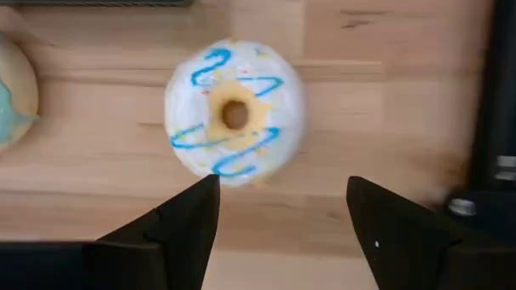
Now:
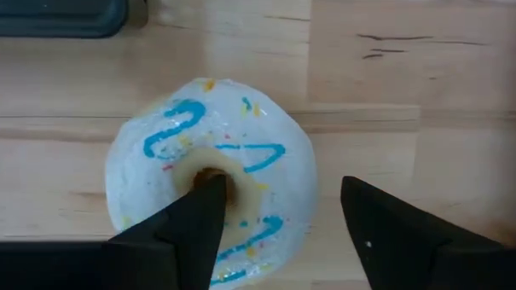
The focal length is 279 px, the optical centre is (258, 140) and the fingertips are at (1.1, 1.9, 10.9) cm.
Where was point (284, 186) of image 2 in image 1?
[282, 106]
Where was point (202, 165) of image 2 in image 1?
[228, 93]
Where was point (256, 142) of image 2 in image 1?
[263, 75]
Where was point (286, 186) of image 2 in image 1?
[282, 108]
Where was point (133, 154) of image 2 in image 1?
[184, 83]
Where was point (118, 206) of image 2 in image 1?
[172, 118]
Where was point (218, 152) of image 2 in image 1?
[238, 82]
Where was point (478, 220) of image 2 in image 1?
[433, 151]
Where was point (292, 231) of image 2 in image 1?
[288, 138]
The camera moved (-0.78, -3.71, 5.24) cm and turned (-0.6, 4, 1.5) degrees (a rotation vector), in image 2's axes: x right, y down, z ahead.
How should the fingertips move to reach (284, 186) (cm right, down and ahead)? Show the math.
In image 1: (282, 106)
Lens distortion: small
Without the rotation = (282, 106) rotated by (0.6, -4, -1.5) degrees = (262, 103)
Shift in y = 103 - 186 = -83 px
Pixels from centre = 103 - 140 = -37 px
Depth = (focal length * move down - pixels from centre * move ahead) / shift = (279 * (-3.71) - (-37) * 5.24) / (-83) = (-1035.09 - (-193.88)) / (-83) = -841.21 / (-83) = 10.1 cm
Right of the camera = (x - centre x) * depth / focal length = (284 - 258) * 10.1 / 279 = 0.9 cm
Down from the camera = (y - centre y) * depth / focal length = (186 - 140) * 10.1 / 279 = 1.7 cm
From the fingertips = (right, down, depth) - fingertips = (0.9, 1.7, 10.1) - (1.1, 1.9, 10.9) = (-0.2, -0.2, -0.8) cm
Would closing now pinch that exact spot? yes
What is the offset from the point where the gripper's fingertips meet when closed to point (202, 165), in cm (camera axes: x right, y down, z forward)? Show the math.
In image 1: (228, 93)
Lens distortion: small
Without the rotation = (228, 93) rotated by (0.6, -4, -1.5) degrees = (207, 91)
Shift in y = 91 - 165 = -74 px
Pixels from centre = 91 - 140 = -49 px
Depth = (focal length * move down - pixels from centre * move ahead) / shift = (279 * (-3.71) - (-49) * 5.24) / (-74) = (-1035.09 - (-256.76)) / (-74) = -778.33 / (-74) = 10.5 cm
Right of the camera = (x - centre x) * depth / focal length = (202 - 258) * 10.5 / 279 = -2.1 cm
Down from the camera = (y - centre y) * depth / focal length = (165 - 140) * 10.5 / 279 = 0.9 cm
From the fingertips = (right, down, depth) - fingertips = (-2.1, 0.9, 10.5) - (1.1, 1.9, 10.9) = (-3.2, -1.0, -0.4) cm
Would closing now pinch that exact spot? maybe
